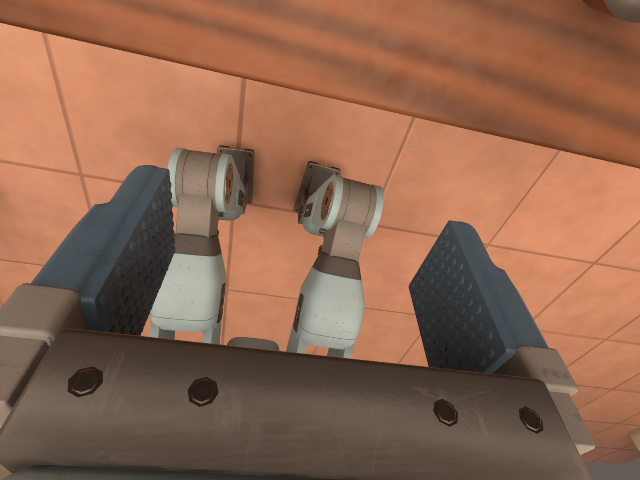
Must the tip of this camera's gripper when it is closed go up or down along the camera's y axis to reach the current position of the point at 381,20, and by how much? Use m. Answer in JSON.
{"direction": "up", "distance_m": 0.181}

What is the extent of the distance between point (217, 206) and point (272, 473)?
74.7 centimetres

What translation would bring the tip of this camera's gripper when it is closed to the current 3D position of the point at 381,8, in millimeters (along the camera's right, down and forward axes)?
(55, -188, 158)

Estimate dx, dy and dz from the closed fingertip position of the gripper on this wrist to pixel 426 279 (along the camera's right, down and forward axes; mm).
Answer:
(46, 17, 4)

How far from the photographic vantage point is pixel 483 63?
12.57 inches

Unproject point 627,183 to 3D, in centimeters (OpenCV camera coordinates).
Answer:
(116.6, -21.4, 134.6)

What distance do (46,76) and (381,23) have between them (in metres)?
1.197

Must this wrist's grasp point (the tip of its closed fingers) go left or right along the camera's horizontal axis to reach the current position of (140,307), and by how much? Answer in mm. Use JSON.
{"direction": "left", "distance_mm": 48}

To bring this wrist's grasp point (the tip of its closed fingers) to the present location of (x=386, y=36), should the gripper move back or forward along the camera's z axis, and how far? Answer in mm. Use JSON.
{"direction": "forward", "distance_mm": 172}

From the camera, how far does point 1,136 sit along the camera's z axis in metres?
1.188

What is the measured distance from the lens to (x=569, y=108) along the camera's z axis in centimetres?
34.8

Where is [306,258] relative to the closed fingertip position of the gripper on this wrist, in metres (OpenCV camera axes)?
(-0.056, 0.085, 1.470)

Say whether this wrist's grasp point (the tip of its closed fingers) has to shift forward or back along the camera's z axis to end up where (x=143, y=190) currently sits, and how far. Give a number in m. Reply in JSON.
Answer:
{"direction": "back", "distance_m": 0.031}

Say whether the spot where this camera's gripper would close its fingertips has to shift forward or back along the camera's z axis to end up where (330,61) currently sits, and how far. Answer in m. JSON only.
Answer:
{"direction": "forward", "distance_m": 0.185}

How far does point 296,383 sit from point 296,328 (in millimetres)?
759

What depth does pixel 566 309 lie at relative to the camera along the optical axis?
188.7 centimetres

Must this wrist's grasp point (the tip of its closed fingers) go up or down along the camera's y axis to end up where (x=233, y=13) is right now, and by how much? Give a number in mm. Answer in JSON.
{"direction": "up", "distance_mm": 184}

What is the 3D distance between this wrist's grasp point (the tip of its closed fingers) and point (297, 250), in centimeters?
143.9

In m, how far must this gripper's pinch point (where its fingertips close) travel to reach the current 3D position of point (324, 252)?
0.709

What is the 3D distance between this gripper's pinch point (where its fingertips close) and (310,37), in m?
0.243
